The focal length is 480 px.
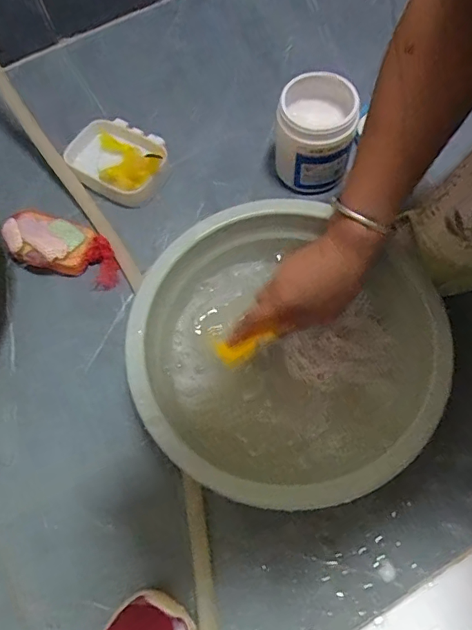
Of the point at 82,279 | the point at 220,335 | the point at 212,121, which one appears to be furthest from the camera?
the point at 212,121

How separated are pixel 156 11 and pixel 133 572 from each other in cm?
79.1

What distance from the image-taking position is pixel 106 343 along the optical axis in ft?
1.750

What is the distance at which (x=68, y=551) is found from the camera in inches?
17.63

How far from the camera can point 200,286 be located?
1.663 ft

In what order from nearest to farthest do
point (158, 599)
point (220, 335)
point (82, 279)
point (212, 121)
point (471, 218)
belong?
point (471, 218) < point (158, 599) < point (220, 335) < point (82, 279) < point (212, 121)

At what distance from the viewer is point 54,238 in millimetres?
550

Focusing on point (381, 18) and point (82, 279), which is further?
point (381, 18)

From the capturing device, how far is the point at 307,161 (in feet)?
1.789

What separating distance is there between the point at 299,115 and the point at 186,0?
1.257ft

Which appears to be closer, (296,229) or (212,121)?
(296,229)

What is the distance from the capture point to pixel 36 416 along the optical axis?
496 mm

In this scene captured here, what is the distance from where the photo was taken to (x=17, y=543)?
448mm

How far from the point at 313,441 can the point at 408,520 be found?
120mm

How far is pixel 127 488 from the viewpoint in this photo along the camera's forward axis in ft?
1.566

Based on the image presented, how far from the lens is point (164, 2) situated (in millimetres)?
775

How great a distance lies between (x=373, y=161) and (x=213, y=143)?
31.7cm

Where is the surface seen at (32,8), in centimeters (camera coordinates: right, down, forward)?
(-29.7, -44.7, 69.9)

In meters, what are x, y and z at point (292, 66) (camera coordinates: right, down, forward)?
(0.083, -0.364, 0.701)

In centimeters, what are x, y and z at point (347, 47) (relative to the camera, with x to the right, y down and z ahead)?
(17.0, -40.6, 72.8)

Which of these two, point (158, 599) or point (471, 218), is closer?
point (471, 218)

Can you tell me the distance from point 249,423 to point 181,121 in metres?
0.427
